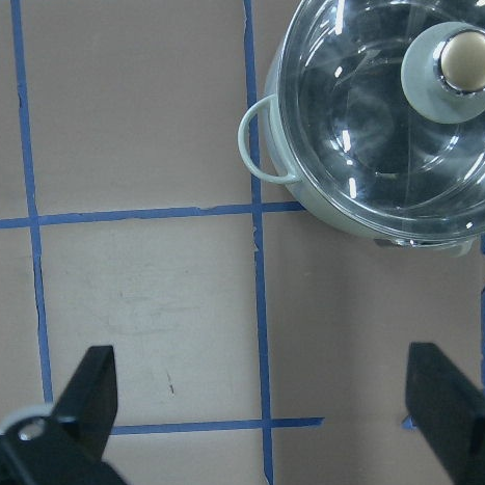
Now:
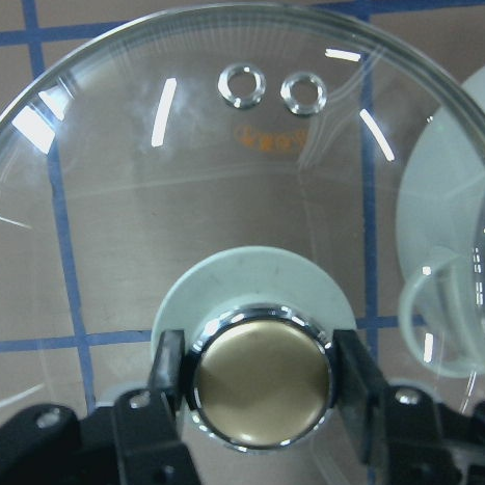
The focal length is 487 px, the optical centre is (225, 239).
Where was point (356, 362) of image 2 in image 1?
on the gripper
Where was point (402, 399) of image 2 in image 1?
on the gripper
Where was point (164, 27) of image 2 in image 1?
out of view
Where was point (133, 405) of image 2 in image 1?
on the gripper
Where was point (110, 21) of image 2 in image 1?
out of view
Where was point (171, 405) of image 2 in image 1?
on the gripper
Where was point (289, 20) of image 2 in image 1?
out of view
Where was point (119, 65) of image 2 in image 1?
out of view
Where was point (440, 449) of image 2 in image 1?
on the gripper
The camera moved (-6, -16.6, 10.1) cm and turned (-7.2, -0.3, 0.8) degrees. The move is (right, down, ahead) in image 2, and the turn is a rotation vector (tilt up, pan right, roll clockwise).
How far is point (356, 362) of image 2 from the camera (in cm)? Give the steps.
Match in image 1: it moves with the camera, so can't triangulate
Depth: about 12.9 cm
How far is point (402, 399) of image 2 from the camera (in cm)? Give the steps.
Match in image 1: it moves with the camera, so can't triangulate
Depth: about 10.8 cm
